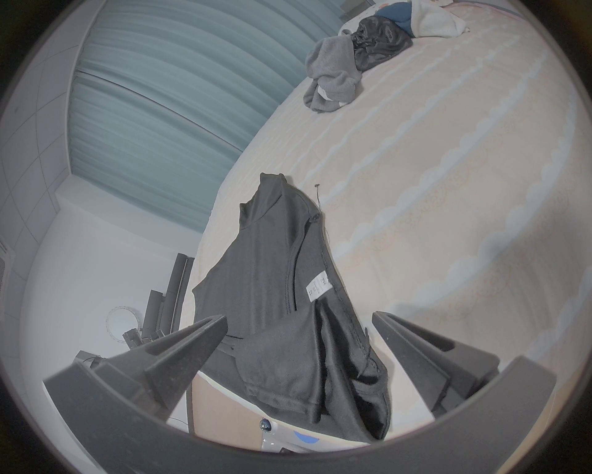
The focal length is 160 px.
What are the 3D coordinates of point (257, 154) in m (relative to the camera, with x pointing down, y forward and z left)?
(-0.392, 0.696, 0.182)

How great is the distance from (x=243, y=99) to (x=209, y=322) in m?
1.616

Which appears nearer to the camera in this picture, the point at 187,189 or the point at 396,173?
the point at 396,173

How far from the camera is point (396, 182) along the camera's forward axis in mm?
137

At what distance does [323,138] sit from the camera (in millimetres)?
267

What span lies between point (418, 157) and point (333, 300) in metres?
0.164

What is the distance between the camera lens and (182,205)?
79.25 inches

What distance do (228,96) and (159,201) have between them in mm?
1750

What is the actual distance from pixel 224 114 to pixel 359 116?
1.495 metres

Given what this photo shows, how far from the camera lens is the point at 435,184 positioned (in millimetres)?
106

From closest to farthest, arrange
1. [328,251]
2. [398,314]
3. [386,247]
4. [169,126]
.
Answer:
1. [398,314]
2. [386,247]
3. [328,251]
4. [169,126]

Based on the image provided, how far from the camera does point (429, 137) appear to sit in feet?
0.383

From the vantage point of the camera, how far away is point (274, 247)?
0.248 metres

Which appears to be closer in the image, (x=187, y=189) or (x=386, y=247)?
(x=386, y=247)

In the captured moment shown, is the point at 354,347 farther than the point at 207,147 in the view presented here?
No

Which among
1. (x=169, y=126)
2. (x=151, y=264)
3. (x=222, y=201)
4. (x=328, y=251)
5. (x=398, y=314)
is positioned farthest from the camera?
(x=151, y=264)

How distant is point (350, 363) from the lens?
0.101 meters

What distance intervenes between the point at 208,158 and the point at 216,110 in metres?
0.540

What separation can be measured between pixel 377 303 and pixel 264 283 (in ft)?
0.540

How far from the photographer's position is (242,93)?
1.017 m

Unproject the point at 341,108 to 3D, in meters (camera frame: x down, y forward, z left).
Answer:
(-0.259, 0.263, -0.093)

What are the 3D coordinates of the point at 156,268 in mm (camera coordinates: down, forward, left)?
(447, 1759, 1949)

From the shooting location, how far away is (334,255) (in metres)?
0.165
